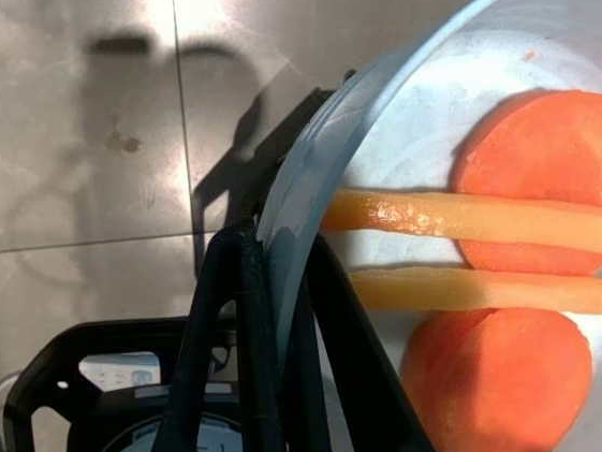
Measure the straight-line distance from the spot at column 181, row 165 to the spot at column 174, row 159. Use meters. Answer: 0.015
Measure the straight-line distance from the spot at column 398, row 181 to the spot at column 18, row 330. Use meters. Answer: 1.015
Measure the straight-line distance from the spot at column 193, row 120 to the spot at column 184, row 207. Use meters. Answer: 0.133
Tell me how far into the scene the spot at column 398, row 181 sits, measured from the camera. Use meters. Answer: 0.201
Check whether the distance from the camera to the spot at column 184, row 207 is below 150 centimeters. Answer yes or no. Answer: yes
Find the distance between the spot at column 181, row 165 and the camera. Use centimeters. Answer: 105.0
